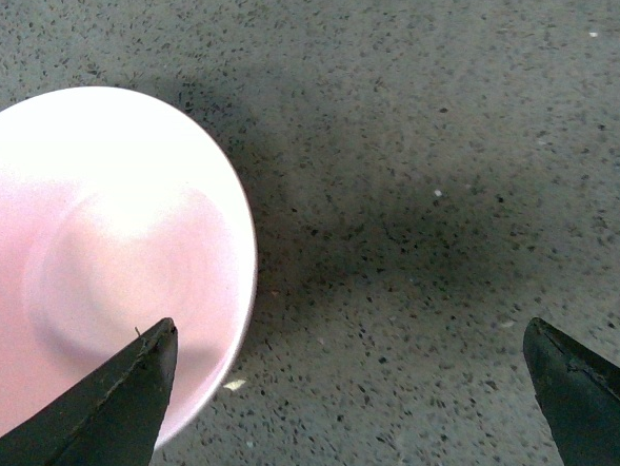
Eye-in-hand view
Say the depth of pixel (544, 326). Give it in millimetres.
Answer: Roughly 93 millimetres from the viewpoint.
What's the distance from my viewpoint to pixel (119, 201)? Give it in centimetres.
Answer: Somewhere near 16.9 centimetres.
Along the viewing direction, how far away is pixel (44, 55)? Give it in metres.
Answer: 0.189 metres, roughly.
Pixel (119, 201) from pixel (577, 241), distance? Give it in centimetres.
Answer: Best guess: 17.7 centimetres.
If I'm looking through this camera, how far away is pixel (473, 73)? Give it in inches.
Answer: Estimated at 6.6 inches.
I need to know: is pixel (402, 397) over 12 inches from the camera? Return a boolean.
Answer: False
